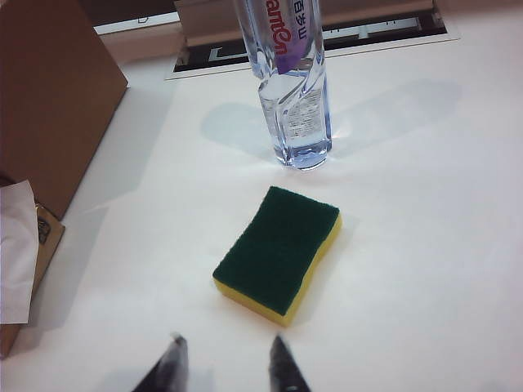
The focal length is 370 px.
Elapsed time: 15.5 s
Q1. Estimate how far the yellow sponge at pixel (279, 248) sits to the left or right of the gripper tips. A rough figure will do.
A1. 16 mm right

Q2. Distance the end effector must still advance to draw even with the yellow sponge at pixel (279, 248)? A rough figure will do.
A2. about 177 mm

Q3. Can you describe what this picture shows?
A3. A green and yellow sponge lies on a white table in front of a clear plastic bottle, with brown cardboard-like items at the left and two dark gripper tips at the bottom edge.

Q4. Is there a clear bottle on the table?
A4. Yes, a clear bottle is standing on the table.

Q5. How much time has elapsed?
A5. 15.5 seconds have elapsed.

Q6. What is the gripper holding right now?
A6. The gripper isn't holding anything.

